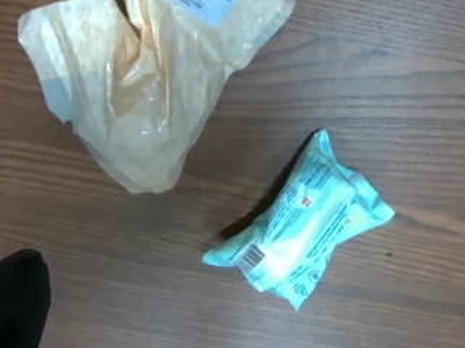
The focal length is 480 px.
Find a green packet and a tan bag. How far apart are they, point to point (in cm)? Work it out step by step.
Green packet: pixel (330, 206), depth ≈ 34.2 cm
Tan bag: pixel (133, 74), depth ≈ 30.3 cm
Gap in the image plane ≈ 15.8 cm
Depth gap = 34.2 − 30.3 = 3.9 cm
Straight-line distance = √(gap in the image plane² + depth gap²) = √(15.8² + 3.9²) = 16.3 cm
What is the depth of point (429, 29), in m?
0.376
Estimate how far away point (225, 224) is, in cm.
37.6
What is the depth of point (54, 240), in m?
0.369
